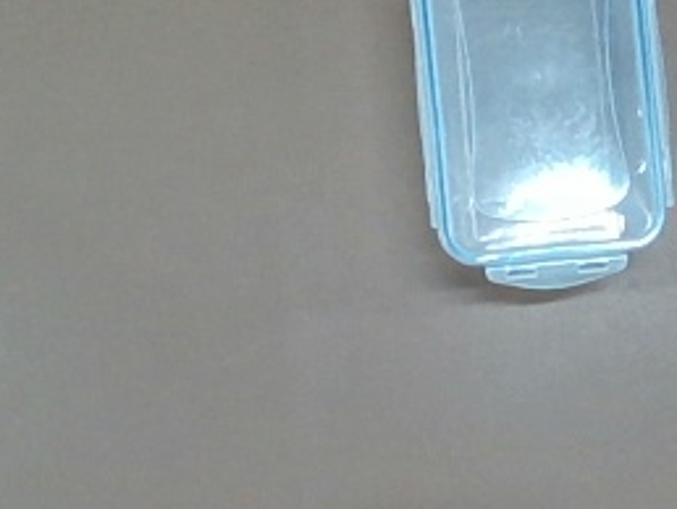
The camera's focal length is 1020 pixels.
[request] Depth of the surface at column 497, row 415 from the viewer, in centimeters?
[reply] 63.0cm.
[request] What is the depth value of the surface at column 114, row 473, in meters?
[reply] 0.666m.
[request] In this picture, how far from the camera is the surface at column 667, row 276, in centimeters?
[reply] 62.2cm.
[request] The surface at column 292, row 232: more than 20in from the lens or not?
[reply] Yes.
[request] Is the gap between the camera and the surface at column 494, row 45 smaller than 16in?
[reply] No.
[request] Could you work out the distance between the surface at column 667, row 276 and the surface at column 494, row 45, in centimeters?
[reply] 17.6cm.
